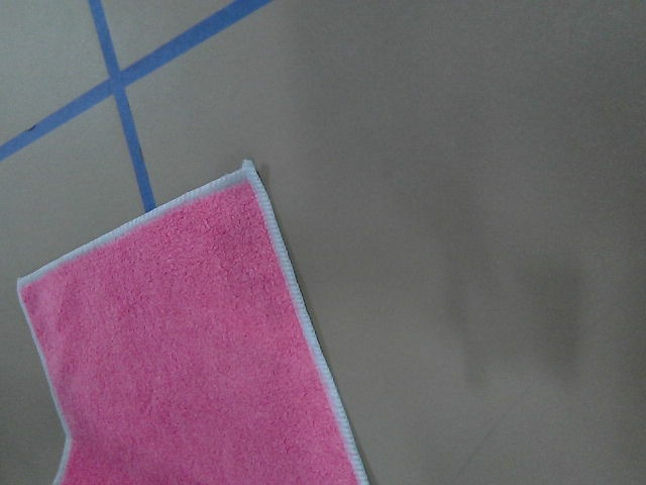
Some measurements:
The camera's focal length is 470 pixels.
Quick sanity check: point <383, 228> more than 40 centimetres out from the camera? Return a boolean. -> False
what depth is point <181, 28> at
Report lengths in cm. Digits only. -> 25.6
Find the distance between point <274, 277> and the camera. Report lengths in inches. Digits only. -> 9.8
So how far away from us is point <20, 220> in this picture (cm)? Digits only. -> 35.3
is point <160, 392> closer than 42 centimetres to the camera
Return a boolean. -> True
